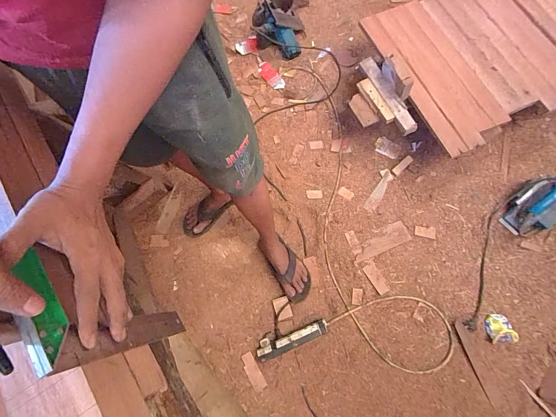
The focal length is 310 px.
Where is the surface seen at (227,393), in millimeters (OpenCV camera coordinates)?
(-166, 609, 1009)

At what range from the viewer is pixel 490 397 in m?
0.986

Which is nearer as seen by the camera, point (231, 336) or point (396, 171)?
point (231, 336)

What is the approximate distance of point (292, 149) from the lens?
1.280 meters

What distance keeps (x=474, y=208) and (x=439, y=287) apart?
36.8 centimetres

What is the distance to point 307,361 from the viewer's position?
1.062m

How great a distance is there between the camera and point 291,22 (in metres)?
1.456

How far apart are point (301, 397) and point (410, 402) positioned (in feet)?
1.183

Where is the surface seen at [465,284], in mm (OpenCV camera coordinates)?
(682, 277, 1119)

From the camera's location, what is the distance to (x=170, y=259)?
117.7 centimetres

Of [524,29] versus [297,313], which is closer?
[297,313]

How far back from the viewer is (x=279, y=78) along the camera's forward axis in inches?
56.53

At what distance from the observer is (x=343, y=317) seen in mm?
1078

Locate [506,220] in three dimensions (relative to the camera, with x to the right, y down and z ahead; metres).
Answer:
(0.883, 0.047, 1.187)

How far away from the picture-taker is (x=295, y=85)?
1428 millimetres

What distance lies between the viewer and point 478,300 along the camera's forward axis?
1104mm

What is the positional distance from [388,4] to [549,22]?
707 mm

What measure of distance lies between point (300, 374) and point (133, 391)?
0.863 m

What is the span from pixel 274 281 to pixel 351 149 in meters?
0.636

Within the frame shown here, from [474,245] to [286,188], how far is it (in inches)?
29.75

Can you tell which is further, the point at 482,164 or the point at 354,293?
the point at 482,164
